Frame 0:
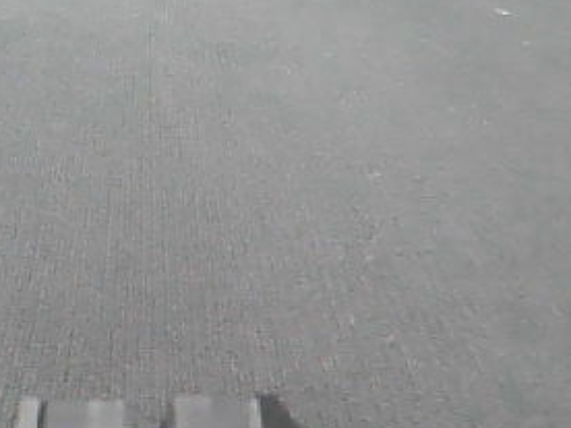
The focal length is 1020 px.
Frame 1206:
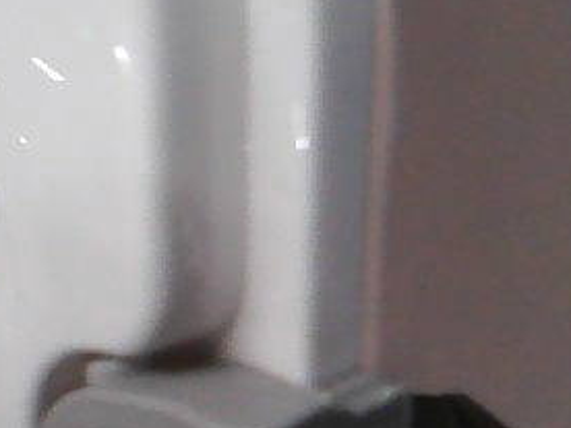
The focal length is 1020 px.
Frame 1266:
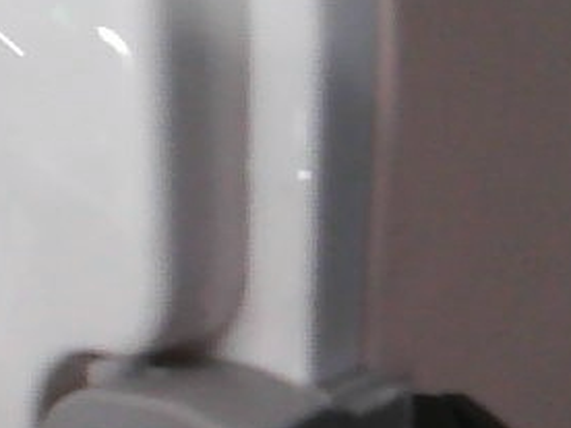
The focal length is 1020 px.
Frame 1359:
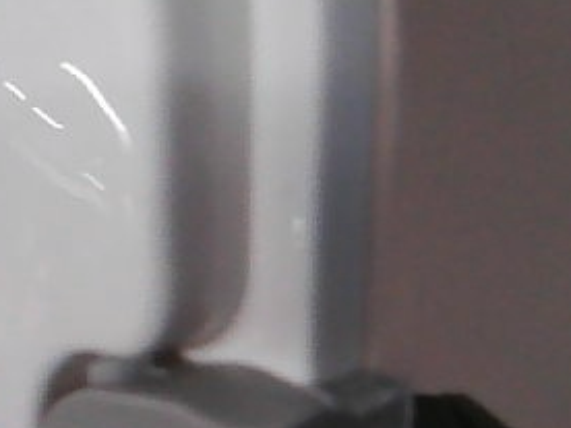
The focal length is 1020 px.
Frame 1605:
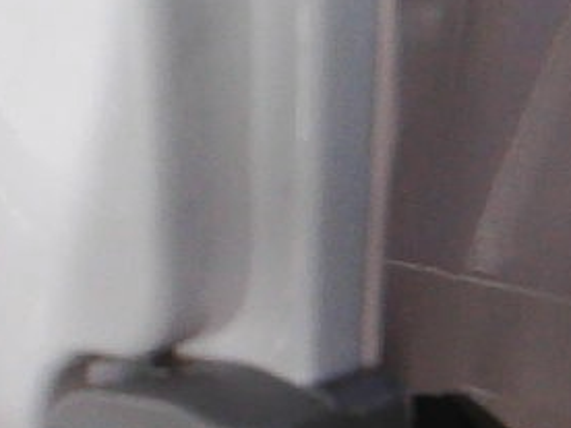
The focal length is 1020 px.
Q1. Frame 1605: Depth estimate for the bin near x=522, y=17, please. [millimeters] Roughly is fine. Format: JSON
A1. {"answer_mm": 117}

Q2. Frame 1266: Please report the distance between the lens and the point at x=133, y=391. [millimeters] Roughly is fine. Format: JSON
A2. {"answer_mm": 86}

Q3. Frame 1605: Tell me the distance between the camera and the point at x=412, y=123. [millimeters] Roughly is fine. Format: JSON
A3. {"answer_mm": 101}

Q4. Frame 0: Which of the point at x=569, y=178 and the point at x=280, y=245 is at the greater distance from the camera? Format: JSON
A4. {"answer": "point at x=569, y=178"}

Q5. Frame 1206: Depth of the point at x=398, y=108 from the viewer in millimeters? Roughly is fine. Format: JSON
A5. {"answer_mm": 87}

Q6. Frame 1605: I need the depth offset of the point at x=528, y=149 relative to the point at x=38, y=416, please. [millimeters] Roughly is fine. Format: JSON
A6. {"answer_mm": 26}

